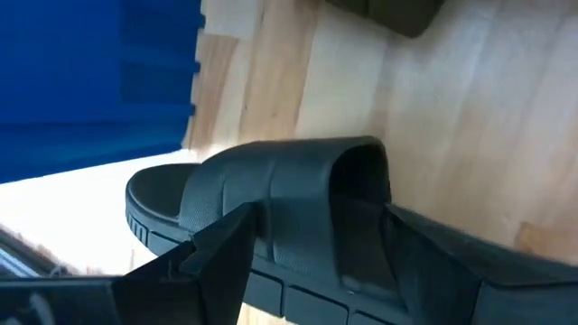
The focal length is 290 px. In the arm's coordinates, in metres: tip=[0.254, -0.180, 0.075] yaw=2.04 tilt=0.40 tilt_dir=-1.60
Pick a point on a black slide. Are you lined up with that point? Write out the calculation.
Black slide: pixel (359, 264)
Spot straight below the gripper: (318, 216)
Offset right in the image ≈ 0.016 m
Offset up in the image ≈ -0.014 m
Image right, in the arm's axes = (cos(yaw), sin(yaw)) = (cos(2.04), sin(2.04)) = (-0.452, 0.892)
Image up, in the arm's axes = (-sin(yaw), cos(yaw)) = (-0.892, -0.452)
Move = offset right · image right + offset up · image up = 0.016 · (-0.452, 0.892) + (-0.014) · (-0.892, -0.452) = (0.005, 0.021) m
Target = tip + move = (0.254, -0.180) + (0.005, 0.021) = (0.259, -0.159) m
Distance to move = √(0.005² + 0.021²) = 0.022 m
Lined up (within 0.02 m)? 0.022 ≥ 0.02, so no
